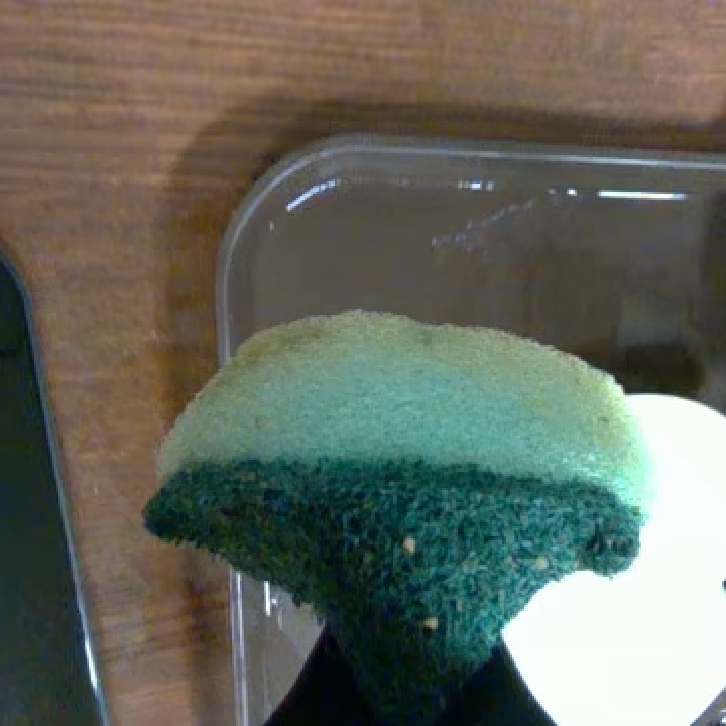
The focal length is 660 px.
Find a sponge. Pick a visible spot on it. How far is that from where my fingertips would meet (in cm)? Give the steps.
Where the fingertips would meet: at (410, 596), depth ≈ 9.5 cm
Sponge: at (400, 454), depth ≈ 7.2 cm
Forward = object depth - fingertip depth = 7.2 - 9.5 = -2.3 cm
Right of the fingertips ≈ -0.1 cm
Down from the fingertips ≈ -2.4 cm
Total distance = √(forward² + right² + down²) = √((-2.3)² + (-0.1)² + (-2.4)²) = 3.3 cm
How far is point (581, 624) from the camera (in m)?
0.29
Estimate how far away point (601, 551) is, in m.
0.08
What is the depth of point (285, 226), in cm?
21.4
